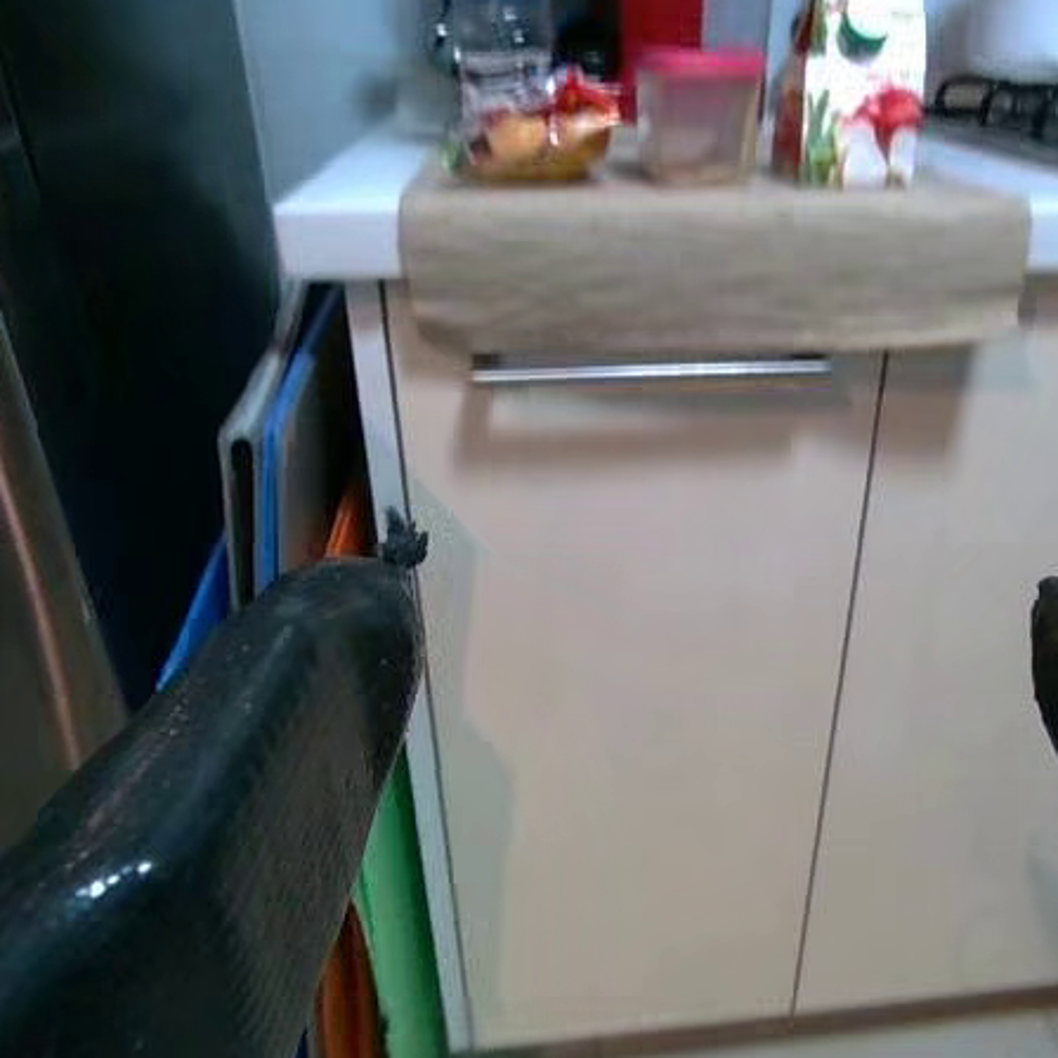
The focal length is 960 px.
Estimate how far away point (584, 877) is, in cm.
76.5
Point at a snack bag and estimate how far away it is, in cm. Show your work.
Pixel: (856, 74)
Endpoints: (786, 67), (922, 83)
Span in the image = sqrt((922 - 786)^2 + (83 - 67)^2) = 137 px
Real span ≈ 7.9 cm
Distance = focal length * real span / span in the image = 960 * 7.9 / 137 = 55.4 cm
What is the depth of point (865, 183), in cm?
56.2
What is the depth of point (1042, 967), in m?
0.913
